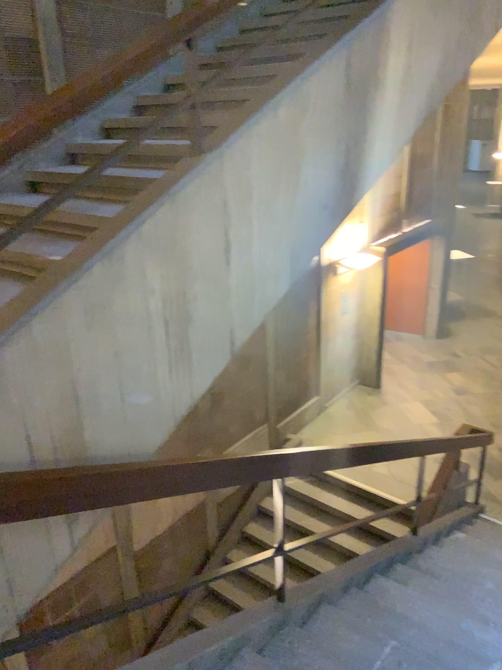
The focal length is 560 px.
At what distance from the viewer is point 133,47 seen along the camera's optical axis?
1.57 m

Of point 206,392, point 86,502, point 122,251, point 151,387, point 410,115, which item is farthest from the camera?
point 410,115

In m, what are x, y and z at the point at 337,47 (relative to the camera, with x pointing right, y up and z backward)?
(0.40, 1.27, -2.52)

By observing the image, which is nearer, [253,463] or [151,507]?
[151,507]

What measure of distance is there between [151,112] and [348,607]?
3238 millimetres

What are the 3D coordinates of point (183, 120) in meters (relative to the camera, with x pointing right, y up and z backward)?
(-0.43, 1.32, -3.54)

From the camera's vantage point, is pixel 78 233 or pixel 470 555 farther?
pixel 470 555

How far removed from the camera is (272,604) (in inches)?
103

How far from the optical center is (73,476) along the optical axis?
1.51 meters

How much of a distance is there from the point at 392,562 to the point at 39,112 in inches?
135

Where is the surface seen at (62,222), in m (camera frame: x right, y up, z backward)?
(-0.95, 0.53, -2.81)

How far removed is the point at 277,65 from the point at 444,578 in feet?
12.3

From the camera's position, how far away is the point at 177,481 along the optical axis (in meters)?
1.86

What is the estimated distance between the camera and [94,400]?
176 centimetres

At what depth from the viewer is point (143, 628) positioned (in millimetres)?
2049

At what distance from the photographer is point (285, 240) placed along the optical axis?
2432 mm

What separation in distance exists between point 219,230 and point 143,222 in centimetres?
39

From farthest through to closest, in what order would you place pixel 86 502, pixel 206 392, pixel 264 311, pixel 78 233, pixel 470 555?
pixel 470 555, pixel 78 233, pixel 264 311, pixel 206 392, pixel 86 502

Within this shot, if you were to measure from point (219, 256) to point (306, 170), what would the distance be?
0.70m

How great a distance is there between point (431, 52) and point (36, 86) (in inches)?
101

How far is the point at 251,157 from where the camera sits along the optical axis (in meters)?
2.11

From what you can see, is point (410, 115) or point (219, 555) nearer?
point (219, 555)

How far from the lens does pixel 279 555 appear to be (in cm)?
254
